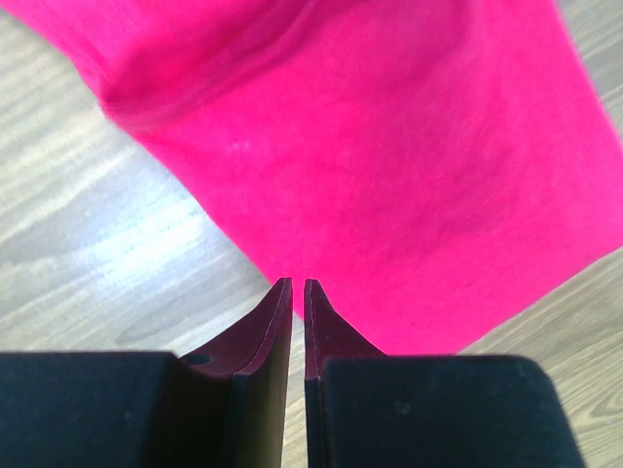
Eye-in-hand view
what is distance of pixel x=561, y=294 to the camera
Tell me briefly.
Pixel x=561, y=294 lies at roughly 24.1 centimetres from the camera.
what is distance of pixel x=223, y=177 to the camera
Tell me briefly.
Pixel x=223, y=177 lies at roughly 19.7 centimetres from the camera.
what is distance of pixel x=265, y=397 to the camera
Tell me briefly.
Pixel x=265, y=397 lies at roughly 6.3 centimetres from the camera.
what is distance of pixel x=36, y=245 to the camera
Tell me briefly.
Pixel x=36, y=245 lies at roughly 20.7 centimetres from the camera.
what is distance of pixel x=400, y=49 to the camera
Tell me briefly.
Pixel x=400, y=49 lies at roughly 19.0 centimetres from the camera.
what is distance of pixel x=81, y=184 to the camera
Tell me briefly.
Pixel x=81, y=184 lies at roughly 20.2 centimetres from the camera.
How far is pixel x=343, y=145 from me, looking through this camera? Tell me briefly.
The z-distance from the camera to pixel x=343, y=145 is 19.9 centimetres.
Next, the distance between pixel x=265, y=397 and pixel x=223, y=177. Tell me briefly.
From pixel x=265, y=397 to pixel x=223, y=177 it is 15.1 centimetres.
